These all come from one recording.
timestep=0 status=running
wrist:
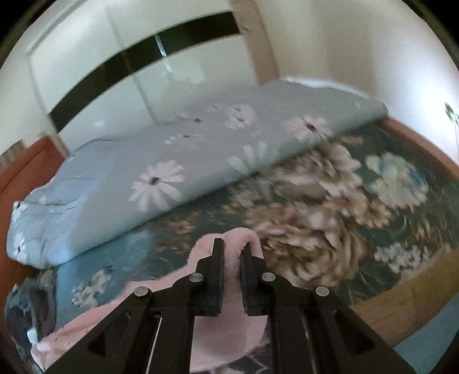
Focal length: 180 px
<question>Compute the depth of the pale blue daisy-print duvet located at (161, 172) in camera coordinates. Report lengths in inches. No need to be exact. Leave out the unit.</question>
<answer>19</answer>
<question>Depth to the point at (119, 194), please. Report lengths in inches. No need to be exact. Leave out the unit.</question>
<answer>19</answer>
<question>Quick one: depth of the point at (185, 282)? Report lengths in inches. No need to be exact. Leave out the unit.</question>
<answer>3</answer>
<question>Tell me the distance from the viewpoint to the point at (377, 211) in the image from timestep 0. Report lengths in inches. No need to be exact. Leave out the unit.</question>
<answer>10</answer>
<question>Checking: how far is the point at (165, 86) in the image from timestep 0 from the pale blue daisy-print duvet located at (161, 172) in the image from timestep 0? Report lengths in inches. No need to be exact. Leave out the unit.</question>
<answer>39</answer>
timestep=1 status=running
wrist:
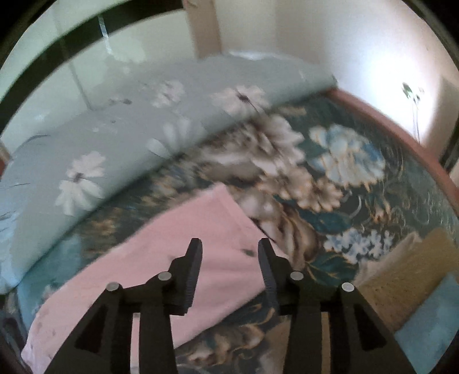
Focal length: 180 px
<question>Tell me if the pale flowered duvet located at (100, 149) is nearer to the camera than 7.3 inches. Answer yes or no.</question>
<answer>No</answer>
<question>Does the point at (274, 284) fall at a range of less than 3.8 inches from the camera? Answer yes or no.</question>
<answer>Yes</answer>
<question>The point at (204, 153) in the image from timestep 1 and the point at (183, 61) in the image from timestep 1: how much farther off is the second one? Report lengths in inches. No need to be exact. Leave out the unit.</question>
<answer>25</answer>
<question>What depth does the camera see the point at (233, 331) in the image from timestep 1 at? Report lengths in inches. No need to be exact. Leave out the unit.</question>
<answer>7</answer>
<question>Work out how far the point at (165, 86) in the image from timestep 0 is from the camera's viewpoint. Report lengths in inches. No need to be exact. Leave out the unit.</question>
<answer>42</answer>
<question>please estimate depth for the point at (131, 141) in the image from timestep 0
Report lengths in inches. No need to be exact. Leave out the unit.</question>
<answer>38</answer>
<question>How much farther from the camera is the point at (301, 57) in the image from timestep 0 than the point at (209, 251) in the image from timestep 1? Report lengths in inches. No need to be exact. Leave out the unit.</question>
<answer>43</answer>
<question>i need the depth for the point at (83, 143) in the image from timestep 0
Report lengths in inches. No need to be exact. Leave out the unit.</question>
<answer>43</answer>
